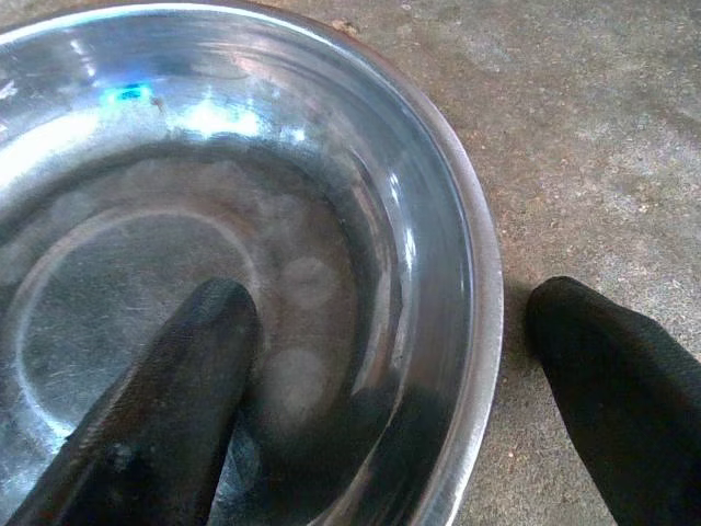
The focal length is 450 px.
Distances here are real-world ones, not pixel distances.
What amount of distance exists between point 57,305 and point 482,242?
0.104 meters

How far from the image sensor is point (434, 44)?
15.5cm

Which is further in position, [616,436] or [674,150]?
[674,150]

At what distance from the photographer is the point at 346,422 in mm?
93

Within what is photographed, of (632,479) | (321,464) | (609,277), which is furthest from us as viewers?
(609,277)

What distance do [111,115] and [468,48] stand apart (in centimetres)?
11.6

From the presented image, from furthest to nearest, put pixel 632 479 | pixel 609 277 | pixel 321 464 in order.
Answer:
pixel 609 277
pixel 321 464
pixel 632 479

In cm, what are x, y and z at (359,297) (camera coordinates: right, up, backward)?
(0.2, -0.9, -10.9)

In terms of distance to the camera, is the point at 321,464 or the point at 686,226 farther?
the point at 686,226

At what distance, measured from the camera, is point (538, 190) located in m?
0.122

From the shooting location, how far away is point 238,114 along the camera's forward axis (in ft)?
0.423

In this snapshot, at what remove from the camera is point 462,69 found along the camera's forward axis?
148 millimetres

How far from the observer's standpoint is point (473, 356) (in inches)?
2.87

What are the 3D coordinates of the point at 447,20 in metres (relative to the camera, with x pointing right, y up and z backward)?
(0.034, 0.086, -0.160)

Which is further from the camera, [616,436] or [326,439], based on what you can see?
[326,439]

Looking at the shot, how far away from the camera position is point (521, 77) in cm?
14.3

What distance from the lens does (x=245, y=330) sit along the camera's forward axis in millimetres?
89

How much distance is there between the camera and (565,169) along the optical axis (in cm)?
12.5

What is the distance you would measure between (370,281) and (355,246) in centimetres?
1.1

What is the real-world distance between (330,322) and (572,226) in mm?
68

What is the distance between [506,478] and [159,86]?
133 millimetres

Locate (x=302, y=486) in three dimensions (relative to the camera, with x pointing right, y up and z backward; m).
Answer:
(-0.010, -0.044, -0.087)

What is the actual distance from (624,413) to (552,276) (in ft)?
0.151
